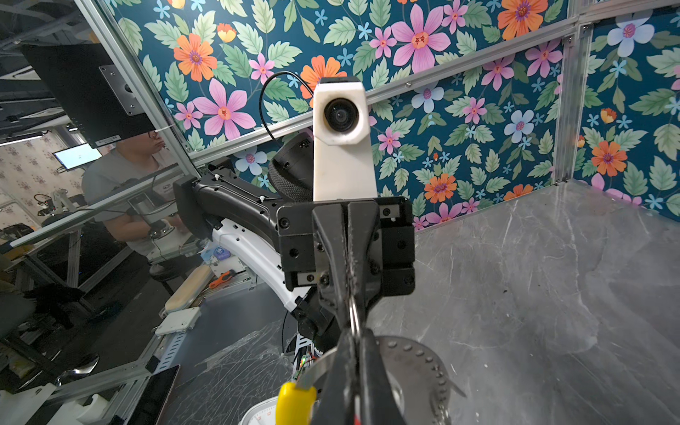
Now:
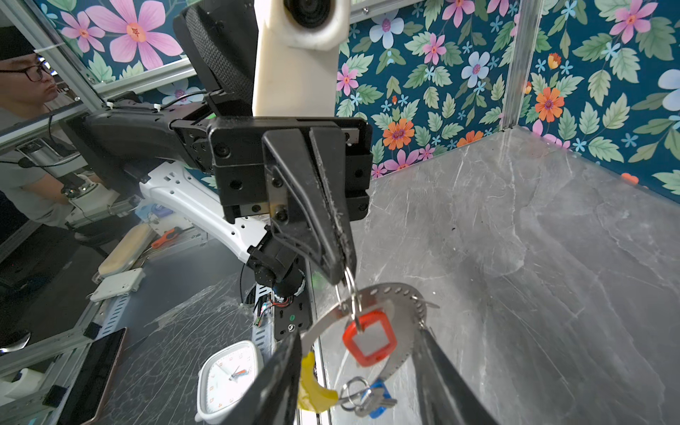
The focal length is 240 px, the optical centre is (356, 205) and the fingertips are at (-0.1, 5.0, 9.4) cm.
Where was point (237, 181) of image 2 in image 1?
[294, 249]
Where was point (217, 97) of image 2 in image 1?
[287, 173]
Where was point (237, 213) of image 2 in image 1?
[295, 280]
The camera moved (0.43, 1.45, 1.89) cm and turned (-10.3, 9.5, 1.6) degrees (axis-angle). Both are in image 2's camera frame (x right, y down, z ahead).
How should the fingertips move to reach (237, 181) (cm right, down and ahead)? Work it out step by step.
Match in image 1: (294, 249)
Lens distortion: small, but non-square pixels can throw off triangulation
Depth ≈ 14.4 cm
Right of the camera ≈ -7.2 cm
Down from the camera ≈ -1.3 cm
From the fingertips = (right, down, depth) - fingertips = (-7.2, -1.3, 14.4) - (-0.1, 5.0, 9.4) = (-7.1, -6.3, 5.0) cm
Between the fingers? no
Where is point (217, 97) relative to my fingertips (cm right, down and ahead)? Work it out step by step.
Match in image 1: (287, 173)
Lens distortion: small, but non-square pixels can throw off triangulation
Depth ≈ 18.8 cm
Right of the camera ≈ -11.0 cm
Down from the camera ≈ -8.0 cm
From the fingertips = (right, down, depth) - fingertips = (-11.0, -8.0, 18.8) - (-0.1, 5.0, 9.4) = (-10.9, -13.0, 9.4) cm
Between the fingers? no
